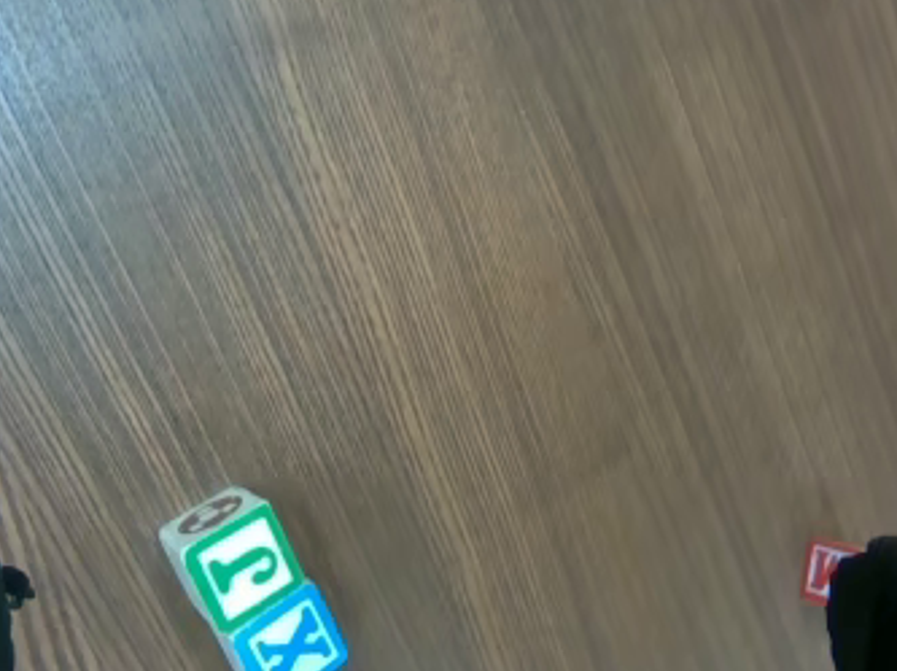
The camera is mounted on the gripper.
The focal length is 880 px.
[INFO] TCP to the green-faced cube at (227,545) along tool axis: 12.5 cm
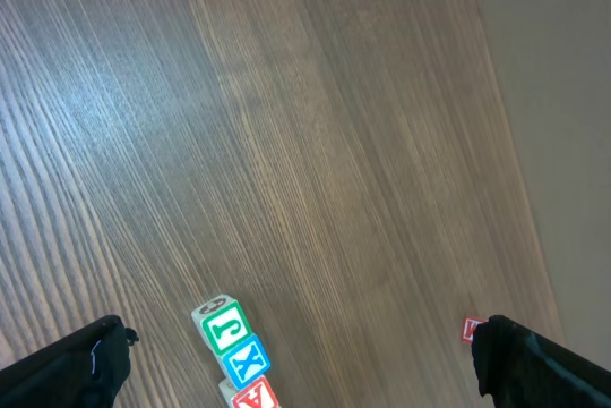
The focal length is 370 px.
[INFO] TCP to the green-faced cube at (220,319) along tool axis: 12.5 cm
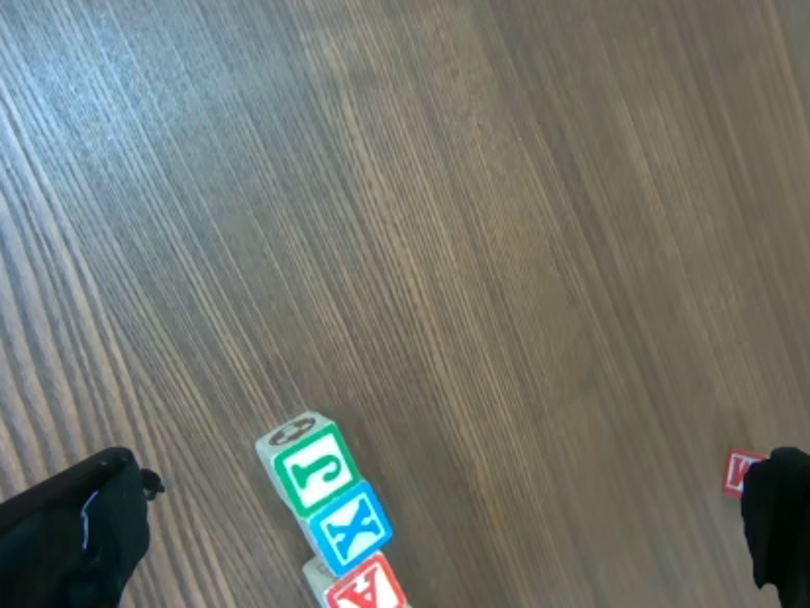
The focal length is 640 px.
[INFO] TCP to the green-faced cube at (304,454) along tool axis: 12.5 cm
